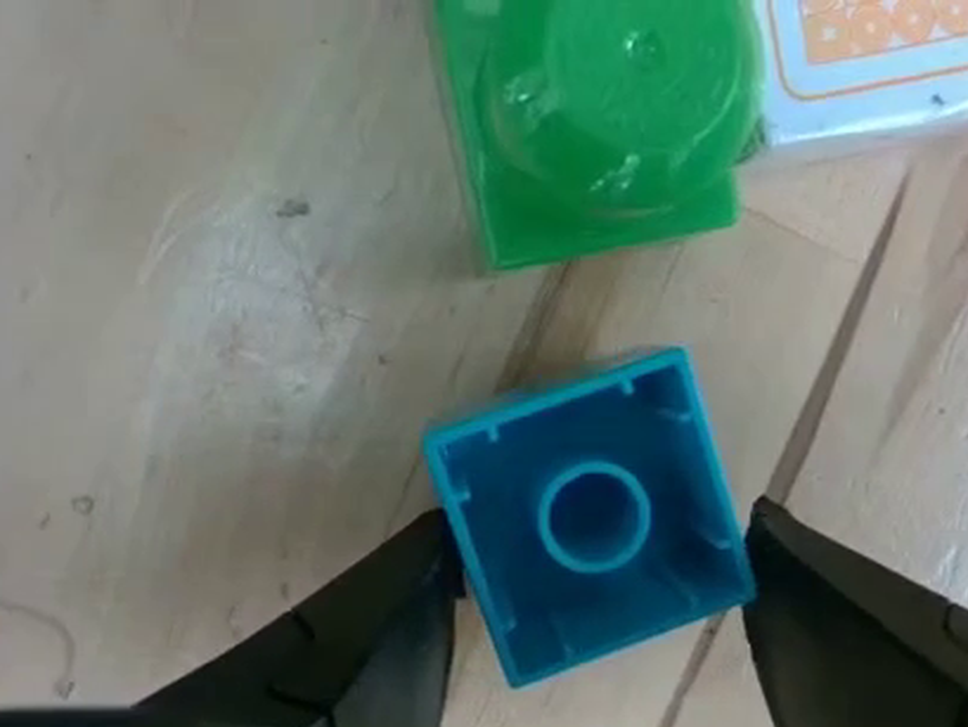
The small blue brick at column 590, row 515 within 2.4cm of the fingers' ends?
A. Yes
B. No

A. Yes

